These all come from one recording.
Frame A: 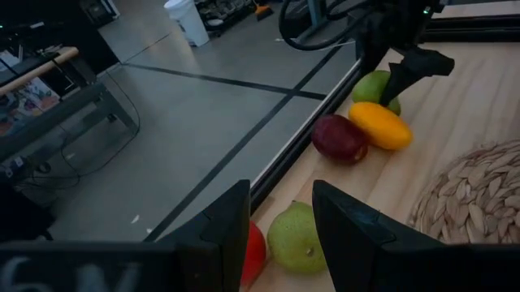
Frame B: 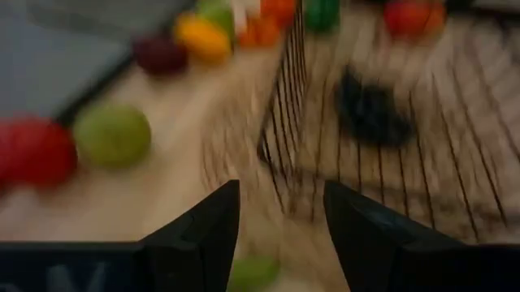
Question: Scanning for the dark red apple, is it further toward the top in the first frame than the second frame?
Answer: no

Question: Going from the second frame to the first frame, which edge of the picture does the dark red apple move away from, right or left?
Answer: left

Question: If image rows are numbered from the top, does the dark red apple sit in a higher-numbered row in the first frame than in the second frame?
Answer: yes

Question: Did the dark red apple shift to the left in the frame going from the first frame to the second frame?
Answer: yes

